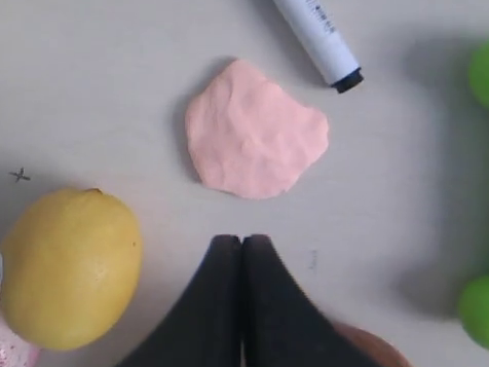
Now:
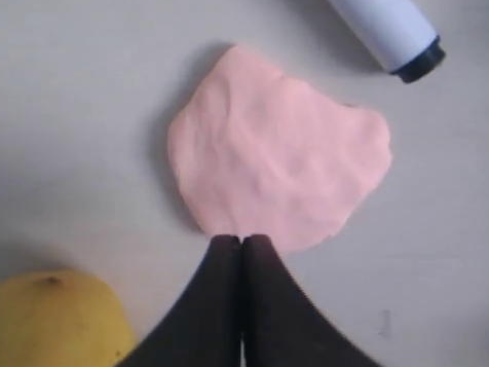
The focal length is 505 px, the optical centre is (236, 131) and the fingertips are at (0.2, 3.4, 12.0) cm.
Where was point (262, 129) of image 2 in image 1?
[249, 111]
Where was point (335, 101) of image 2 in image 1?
[296, 100]
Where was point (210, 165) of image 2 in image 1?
[212, 131]
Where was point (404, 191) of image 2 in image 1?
[334, 166]
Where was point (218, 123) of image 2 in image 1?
[222, 105]
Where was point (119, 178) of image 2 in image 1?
[147, 136]
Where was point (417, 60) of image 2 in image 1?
[346, 79]
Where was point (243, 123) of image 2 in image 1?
[238, 107]
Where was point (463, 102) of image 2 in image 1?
[374, 112]
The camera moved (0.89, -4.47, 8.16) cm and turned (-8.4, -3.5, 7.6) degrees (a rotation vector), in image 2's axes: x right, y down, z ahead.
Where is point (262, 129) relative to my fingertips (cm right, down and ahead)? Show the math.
In image 1: (249, 111)
Lens distortion: small
Corrected for the turn = (249, 111) rotated by (8.4, 3.5, -7.6) degrees = (273, 32)
Disparity in y = 32 − 129 = -97 px
Pixels from centre = 32 − 131 = -99 px
Depth = (focal length × move down − pixels from centre × move ahead) ÷ disparity = (505 × (-4.47) − (-99) × 8.16) ÷ (-97) = (-2257.35 − (-807.84)) ÷ (-97) = -1449.51 ÷ (-97) = 14.9 cm
Right of the camera = (x − centre x) × depth ÷ focal length = (262 − 236) × 14.9 ÷ 505 = 0.8 cm
Down from the camera = (y − centre y) × depth ÷ focal length = (129 − 131) × 14.9 ÷ 505 = -0.1 cm
From the fingertips = (right, down, depth) − fingertips = (0.8, -0.1, 14.9) − (0.2, 3.4, 12.0) = (0.6, -3.5, 2.9) cm
If I closed now, would that point be between the fingertips? no
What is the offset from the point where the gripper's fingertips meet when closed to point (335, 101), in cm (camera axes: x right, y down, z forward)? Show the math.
In image 1: (296, 100)
Lens distortion: small
Corrected for the turn = (296, 100) rotated by (8.4, 3.5, -7.6) degrees = (319, 14)
Disparity in y = 14 − 101 = -87 px
Pixels from centre = 14 − 131 = -117 px
Depth = (focal length × move down − pixels from centre × move ahead) ÷ disparity = (505 × (-4.47) − (-117) × 8.16) ÷ (-87) = (-2257.35 − (-954.72)) ÷ (-87) = -1302.63 ÷ (-87) = 15.0 cm
Right of the camera = (x − centre x) × depth ÷ focal length = (335 − 236) × 15.0 ÷ 505 = 2.9 cm
Down from the camera = (y − centre y) × depth ÷ focal length = (101 − 131) × 15.0 ÷ 505 = -0.9 cm
From the fingertips = (right, down, depth) − fingertips = (2.9, -0.9, 15.0) − (0.2, 3.4, 12.0) = (2.7, -4.3, 3.0) cm
If I closed now, would that point be between the fingertips? no
